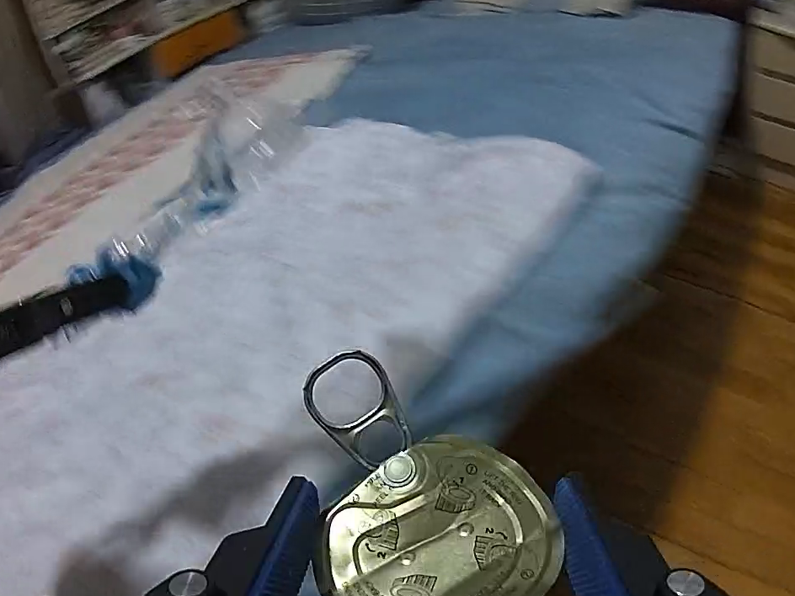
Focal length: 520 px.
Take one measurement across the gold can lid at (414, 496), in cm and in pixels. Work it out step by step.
Physical size ≈ 4.7 cm
Edge pixels: (338, 500), (543, 490)
Size in the image = √((543 - 338)² + (500 - 490)²) = 205 px
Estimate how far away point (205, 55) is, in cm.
186.9
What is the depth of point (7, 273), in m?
0.711
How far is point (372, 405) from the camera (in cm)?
34.2
